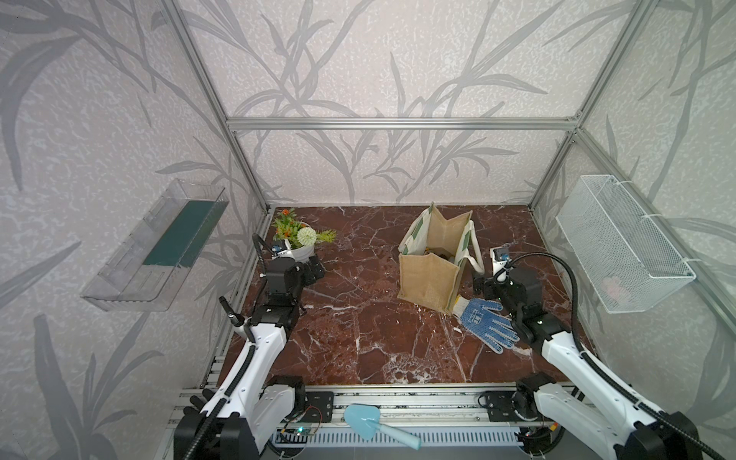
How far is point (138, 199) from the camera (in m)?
0.652
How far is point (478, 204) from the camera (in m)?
1.257
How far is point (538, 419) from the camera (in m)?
0.733
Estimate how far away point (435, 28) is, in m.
0.774
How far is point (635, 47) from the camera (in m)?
0.766
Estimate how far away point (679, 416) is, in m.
0.409
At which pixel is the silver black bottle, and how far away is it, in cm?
(232, 314), 74.5 cm
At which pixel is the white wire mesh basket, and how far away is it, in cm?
(616, 261), 80.6 cm
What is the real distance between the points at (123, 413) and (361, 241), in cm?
77.7
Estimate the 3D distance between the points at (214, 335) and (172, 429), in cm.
25.8
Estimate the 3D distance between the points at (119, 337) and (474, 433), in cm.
85.4
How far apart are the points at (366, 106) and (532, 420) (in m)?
1.024
